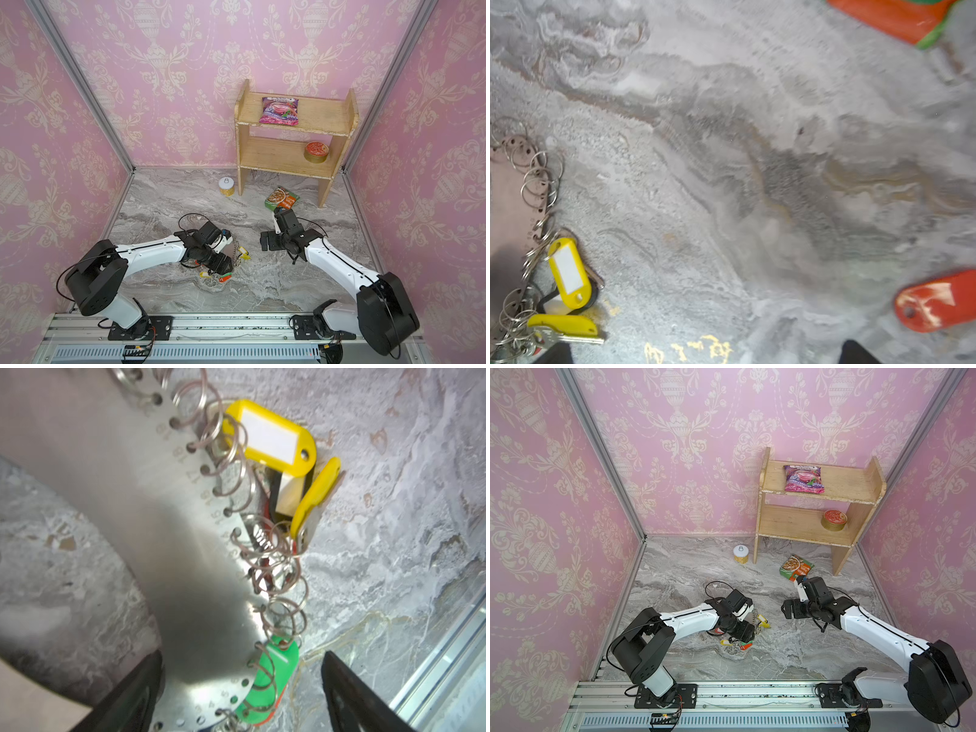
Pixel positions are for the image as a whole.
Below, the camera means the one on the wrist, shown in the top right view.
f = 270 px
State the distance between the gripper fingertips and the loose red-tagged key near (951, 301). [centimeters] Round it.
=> 14
